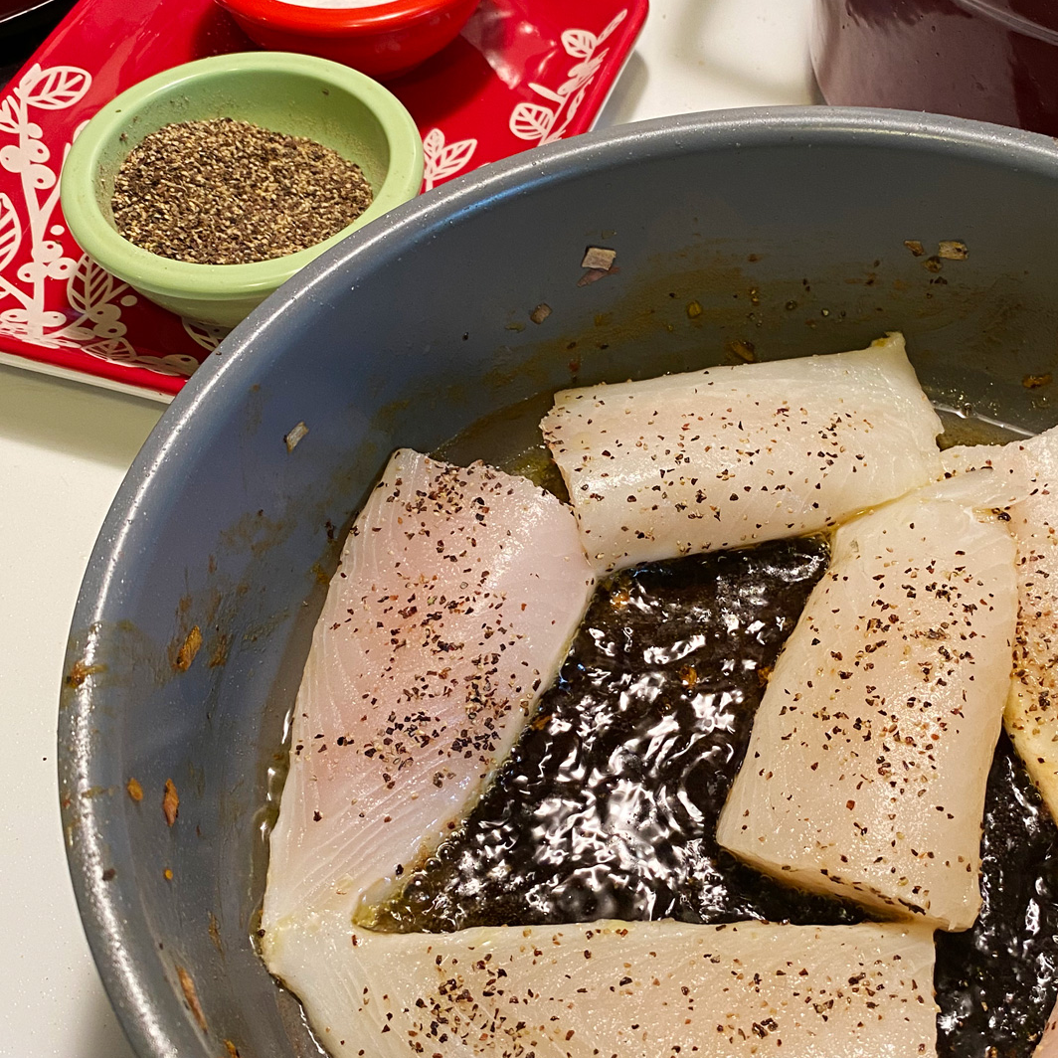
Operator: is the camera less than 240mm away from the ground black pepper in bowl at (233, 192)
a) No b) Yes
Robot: a)
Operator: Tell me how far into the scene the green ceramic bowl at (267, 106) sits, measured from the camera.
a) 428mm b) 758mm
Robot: a)
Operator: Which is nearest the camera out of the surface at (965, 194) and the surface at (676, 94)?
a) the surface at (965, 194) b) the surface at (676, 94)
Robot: a)
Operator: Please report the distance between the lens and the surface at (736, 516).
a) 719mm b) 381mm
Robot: b)
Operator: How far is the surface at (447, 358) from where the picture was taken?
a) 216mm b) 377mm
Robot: b)
